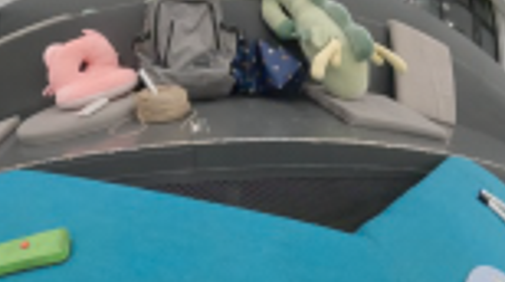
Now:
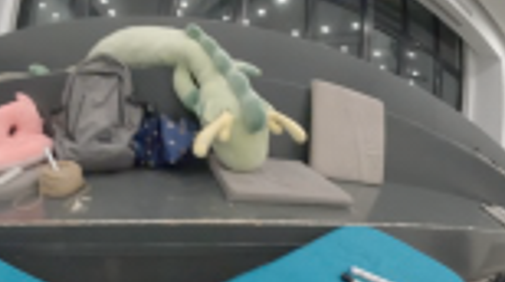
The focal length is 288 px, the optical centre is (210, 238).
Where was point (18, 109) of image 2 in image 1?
[88, 43]
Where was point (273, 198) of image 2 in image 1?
[389, 125]
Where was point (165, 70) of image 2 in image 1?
[252, 1]
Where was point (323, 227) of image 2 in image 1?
[438, 155]
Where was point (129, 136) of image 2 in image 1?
[228, 61]
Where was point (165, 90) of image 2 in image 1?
[253, 20]
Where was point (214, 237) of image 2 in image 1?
[353, 158]
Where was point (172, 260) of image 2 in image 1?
[311, 183]
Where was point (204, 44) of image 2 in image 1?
out of view
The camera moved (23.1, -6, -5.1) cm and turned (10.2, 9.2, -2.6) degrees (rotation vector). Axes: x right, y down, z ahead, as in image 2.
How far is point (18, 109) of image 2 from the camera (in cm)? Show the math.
In image 1: (88, 43)
Lens distortion: too large to triangulate
Depth by eye ~ 85.0 cm
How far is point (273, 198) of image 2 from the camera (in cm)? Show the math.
In image 1: (389, 125)
Lens distortion: too large to triangulate
Depth by eye ~ 85.4 cm
